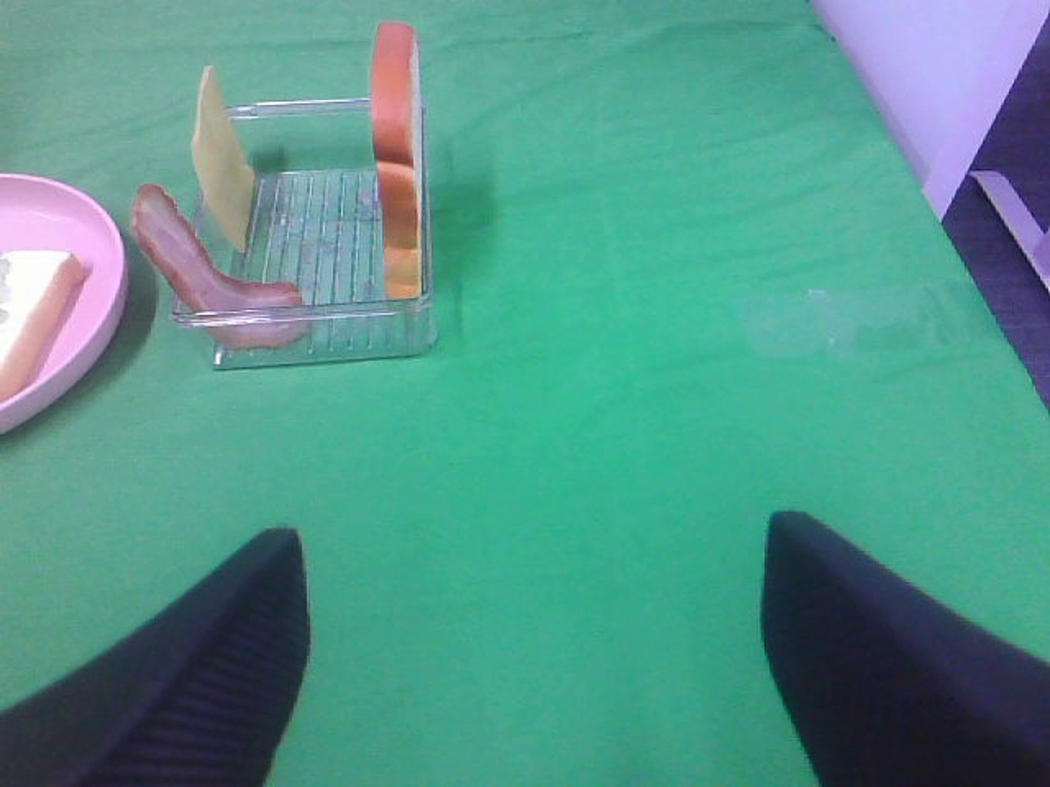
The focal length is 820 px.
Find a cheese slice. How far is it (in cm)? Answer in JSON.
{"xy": [223, 172], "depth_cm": 50.5}
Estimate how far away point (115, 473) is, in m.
0.413
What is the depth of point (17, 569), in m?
0.380
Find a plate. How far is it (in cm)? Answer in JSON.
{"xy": [45, 213], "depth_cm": 51.5}
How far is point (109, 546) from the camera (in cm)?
38.7
